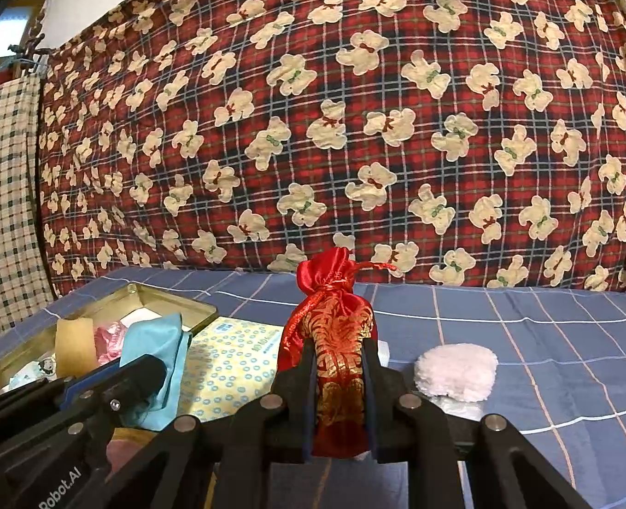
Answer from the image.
If I'm looking through this camera, how far away is the red pouch located at (332,325) in centimeters? Tell me briefly.
Depth: 11.6 cm.

If I'm looking through this camera, how far away is the point at (188,75) in centimeters? Tell me briefly.
Depth: 40.5 cm.

If I'm looking through this camera, how far away is the point at (454,204) in centimeters? Tell me briefly.
Depth: 38.5 cm.

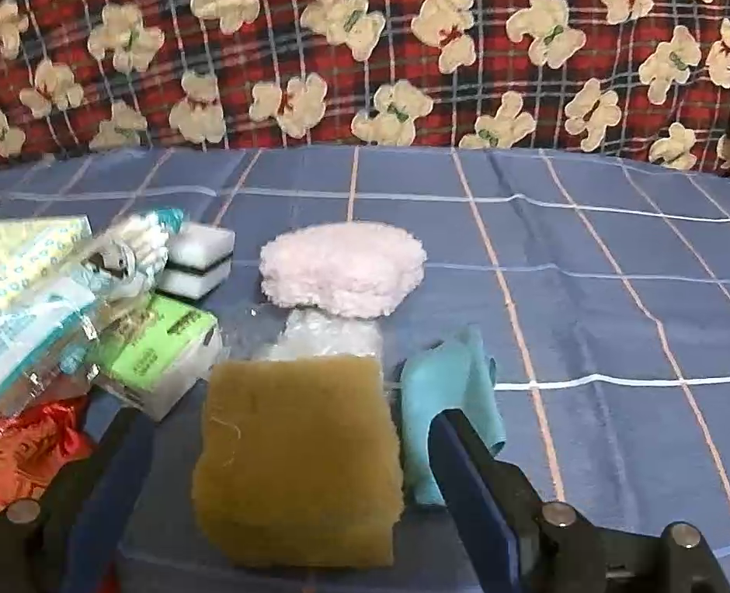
If I'm looking through this camera, how far away is the sponge located at (299,462) in centimeters? Tell me briefly.
Depth: 12.9 cm.

If I'm looking through this camera, how far away is the point at (255,13) in centimeters? Tell me briefly.
Depth: 35.2 cm.

If I'm looking through this camera, how far away is the point at (185,580) in centimeters? Tell me briefly.
Depth: 12.9 cm.

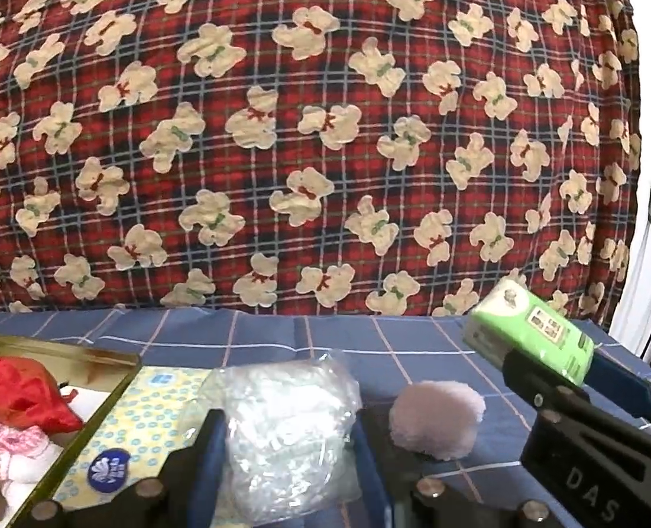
If I'm looking through this camera, how far away is the point at (507,463) in centimeters? Tell me briefly.
Depth: 21.6 cm.

If I'm looking through this camera, how far away is the point at (478,122) in centimeters? Tell me briefly.
Depth: 45.1 cm.

If I'm looking through this camera, how far away is the yellow dotted tissue pack located at (128,432) in centimeters? Tell me briefly.
Depth: 14.9 cm.

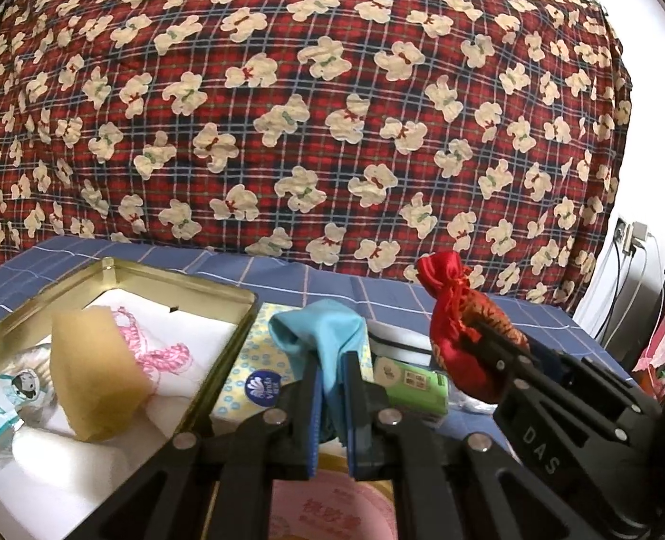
If I'm looking through this camera, how far away is the point at (146,183) in centimeters? Tell me briefly.
Depth: 38.0 cm.

If I'm looking through this camera, how far away is the blue cloth located at (322,333) in centimeters? Tell me briefly.
Depth: 11.2 cm.

If I'm looking through this camera, how far away is the point at (481,385) in centimeters? Tell me briefly.
Depth: 12.7 cm.

